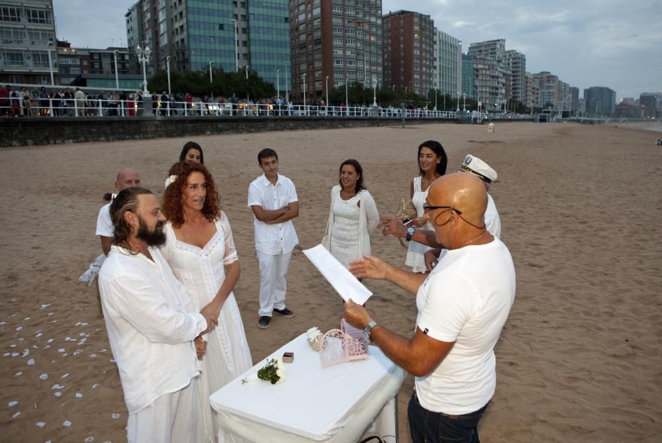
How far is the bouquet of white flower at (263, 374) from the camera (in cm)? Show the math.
Opposite edges: (242, 378), (283, 379)
Physical size ≈ 24.3 cm
Apparent size = √((283 - 242)² + (379 - 378)²) = 41 px
Focal length ≈ 450 px
Depth = focal length × physical size / apparent size = 450 × 24.3 / 41 = 266.7 cm
